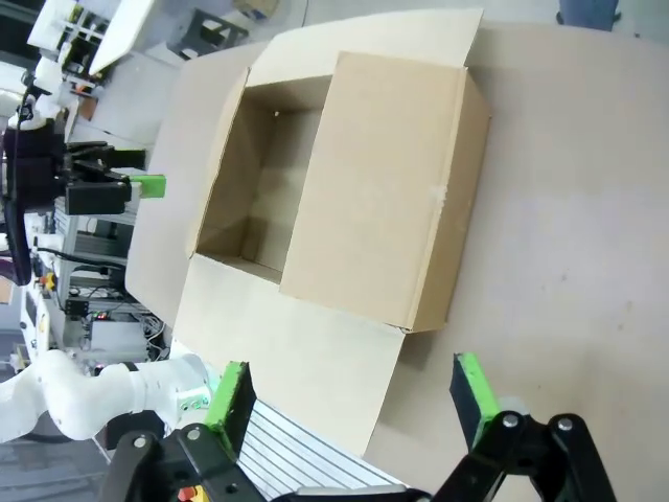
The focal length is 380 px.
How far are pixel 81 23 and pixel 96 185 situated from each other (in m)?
5.41

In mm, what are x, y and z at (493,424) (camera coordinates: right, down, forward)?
(44, 46, 92)

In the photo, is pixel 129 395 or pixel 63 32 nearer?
pixel 129 395

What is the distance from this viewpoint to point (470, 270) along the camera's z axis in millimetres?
391

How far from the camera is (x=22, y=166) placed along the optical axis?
0.24m

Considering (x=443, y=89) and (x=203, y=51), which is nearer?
(x=443, y=89)

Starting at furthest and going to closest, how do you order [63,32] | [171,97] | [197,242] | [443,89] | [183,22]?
[63,32]
[183,22]
[171,97]
[197,242]
[443,89]

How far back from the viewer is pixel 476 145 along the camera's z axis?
0.36 meters

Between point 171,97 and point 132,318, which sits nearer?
point 171,97

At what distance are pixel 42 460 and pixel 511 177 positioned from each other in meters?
3.88

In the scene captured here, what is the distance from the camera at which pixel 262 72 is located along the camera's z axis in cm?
49.4

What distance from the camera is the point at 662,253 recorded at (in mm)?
273

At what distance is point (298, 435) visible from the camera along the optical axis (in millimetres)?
673

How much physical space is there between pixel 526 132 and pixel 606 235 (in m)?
0.14

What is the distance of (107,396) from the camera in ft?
1.98

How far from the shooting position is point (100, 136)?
3.37 meters

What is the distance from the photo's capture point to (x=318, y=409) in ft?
1.18

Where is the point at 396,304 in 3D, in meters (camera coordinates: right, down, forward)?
(0.052, 0.039, 0.315)

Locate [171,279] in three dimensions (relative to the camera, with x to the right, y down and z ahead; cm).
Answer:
(-32.5, 4.3, 71.0)

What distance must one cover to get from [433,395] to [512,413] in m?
0.33

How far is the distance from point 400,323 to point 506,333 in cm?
13.3

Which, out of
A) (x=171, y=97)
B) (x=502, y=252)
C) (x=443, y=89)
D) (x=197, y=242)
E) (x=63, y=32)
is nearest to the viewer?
(x=443, y=89)

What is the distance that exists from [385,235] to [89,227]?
8.677ft
